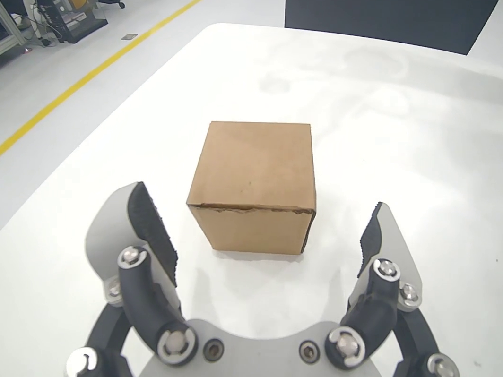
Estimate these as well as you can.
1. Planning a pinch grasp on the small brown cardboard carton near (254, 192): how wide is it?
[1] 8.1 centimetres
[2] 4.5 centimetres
[1] 8.1 centimetres
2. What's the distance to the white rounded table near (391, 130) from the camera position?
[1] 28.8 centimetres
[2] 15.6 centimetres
[1] 28.8 centimetres
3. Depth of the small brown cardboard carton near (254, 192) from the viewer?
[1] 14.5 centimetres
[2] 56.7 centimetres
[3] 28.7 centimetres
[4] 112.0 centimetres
[1] 14.5 centimetres
